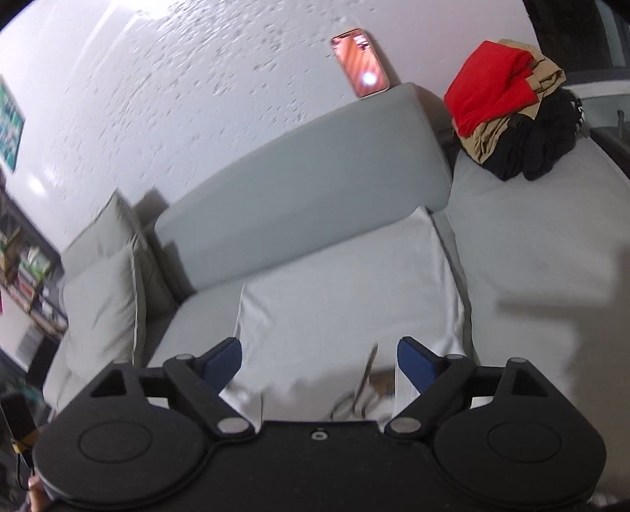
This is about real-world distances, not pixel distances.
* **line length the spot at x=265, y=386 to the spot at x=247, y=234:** 40 centimetres
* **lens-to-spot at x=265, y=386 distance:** 45 centimetres
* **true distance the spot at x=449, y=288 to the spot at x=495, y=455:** 40 centimetres
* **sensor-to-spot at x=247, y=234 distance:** 72 centimetres
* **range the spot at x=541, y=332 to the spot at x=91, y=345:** 116 centimetres
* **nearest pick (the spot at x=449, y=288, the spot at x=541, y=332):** The spot at x=541, y=332
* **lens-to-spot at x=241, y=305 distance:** 67 centimetres
